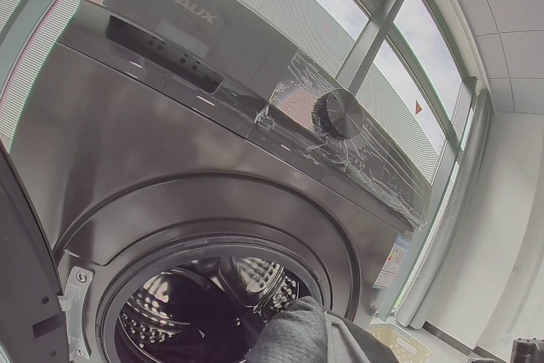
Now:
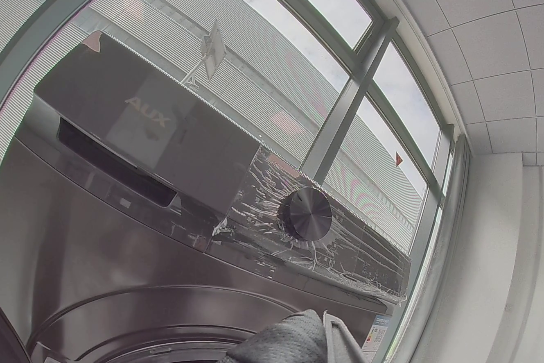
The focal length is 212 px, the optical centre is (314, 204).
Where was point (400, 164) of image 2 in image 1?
[418, 114]
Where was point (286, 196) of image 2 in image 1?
[322, 95]
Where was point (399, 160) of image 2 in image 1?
[418, 109]
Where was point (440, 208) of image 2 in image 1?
[457, 162]
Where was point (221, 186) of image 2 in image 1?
[264, 77]
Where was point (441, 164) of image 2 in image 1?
[460, 117]
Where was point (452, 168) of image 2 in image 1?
[472, 122]
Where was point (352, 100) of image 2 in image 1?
[371, 45]
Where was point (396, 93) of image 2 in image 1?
[416, 41]
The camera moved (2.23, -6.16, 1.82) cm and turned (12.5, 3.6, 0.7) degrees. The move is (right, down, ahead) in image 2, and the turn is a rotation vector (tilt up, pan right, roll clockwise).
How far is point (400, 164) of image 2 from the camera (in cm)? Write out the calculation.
Same point in image 1: (418, 114)
Lens distortion: too large to triangulate
Estimated depth ~ 176.8 cm
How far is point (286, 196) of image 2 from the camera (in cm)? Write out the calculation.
Same point in image 1: (322, 95)
Lens distortion: too large to triangulate
Estimated depth ~ 22.4 cm
